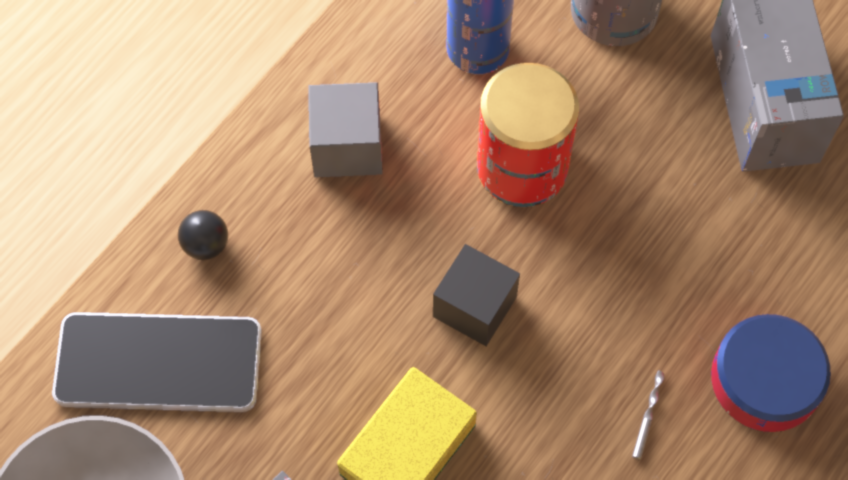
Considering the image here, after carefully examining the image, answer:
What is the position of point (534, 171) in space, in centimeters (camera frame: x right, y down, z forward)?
(8.5, -5.2, 118.8)

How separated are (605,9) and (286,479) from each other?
45.7cm

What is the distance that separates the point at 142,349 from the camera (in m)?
1.195

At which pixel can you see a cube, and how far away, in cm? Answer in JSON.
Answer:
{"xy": [345, 129], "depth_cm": 121.8}

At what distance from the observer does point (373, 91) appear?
1.231 metres

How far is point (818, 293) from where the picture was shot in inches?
48.06

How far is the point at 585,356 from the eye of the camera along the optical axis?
1.200 metres

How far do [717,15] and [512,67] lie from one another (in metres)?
0.212

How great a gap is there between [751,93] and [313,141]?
1.126ft

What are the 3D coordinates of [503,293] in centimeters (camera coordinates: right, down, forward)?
(6.0, 4.0, 116.9)

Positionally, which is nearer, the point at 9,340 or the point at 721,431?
the point at 721,431

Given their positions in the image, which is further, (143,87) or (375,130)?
(143,87)

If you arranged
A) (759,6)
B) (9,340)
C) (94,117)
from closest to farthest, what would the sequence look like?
1. (759,6)
2. (9,340)
3. (94,117)

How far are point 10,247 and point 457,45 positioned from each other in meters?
0.858

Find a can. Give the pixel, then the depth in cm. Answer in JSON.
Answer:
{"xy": [770, 373], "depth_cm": 115.7}

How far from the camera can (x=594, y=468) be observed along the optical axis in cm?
116.4

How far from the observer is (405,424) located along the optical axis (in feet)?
3.758

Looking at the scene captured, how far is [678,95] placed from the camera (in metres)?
1.293

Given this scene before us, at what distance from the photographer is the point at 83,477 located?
1.158 meters
